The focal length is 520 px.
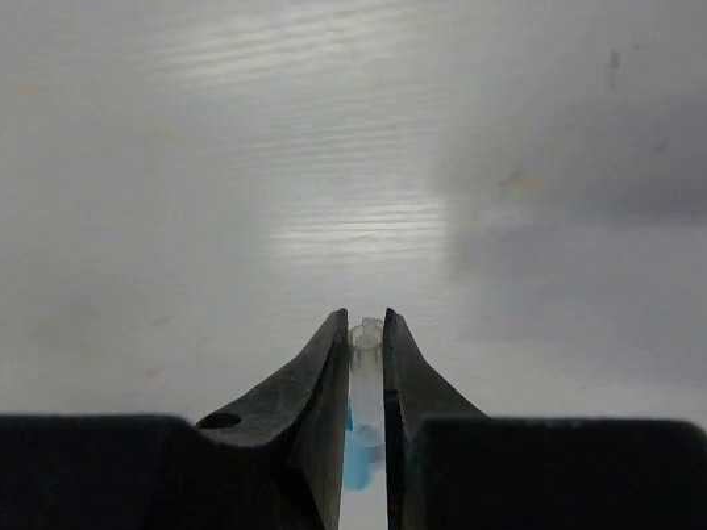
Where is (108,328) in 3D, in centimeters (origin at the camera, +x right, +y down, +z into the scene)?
(-13.2, 3.4, 28.8)

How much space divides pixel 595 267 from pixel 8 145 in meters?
0.267

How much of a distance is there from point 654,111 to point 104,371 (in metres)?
0.302

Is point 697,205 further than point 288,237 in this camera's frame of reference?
No

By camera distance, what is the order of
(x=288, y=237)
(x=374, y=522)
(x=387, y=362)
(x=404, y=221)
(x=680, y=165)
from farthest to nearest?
(x=288, y=237), (x=404, y=221), (x=680, y=165), (x=387, y=362), (x=374, y=522)

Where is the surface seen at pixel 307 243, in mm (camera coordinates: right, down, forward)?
(-19, -9, 220)

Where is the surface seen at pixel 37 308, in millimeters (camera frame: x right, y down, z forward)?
(-178, 24, 301)

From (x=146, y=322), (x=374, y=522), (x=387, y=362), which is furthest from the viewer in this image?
(x=146, y=322)

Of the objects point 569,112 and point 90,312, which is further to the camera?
point 90,312

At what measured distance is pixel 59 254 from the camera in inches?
10.83

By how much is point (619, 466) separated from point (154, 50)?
220 mm

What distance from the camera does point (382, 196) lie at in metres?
0.199

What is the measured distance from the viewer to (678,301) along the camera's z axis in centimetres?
17.6

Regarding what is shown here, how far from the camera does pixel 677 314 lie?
178 mm

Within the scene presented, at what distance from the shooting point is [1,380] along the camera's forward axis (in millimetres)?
347

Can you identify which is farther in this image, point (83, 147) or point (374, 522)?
point (83, 147)

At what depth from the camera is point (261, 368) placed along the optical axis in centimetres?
26.2

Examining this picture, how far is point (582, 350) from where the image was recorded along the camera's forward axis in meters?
0.197

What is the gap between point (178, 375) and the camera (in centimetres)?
28.6

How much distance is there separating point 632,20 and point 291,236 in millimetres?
145

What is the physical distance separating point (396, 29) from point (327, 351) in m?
0.116

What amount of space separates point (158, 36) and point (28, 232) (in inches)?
5.45

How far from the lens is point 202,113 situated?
21.0 cm
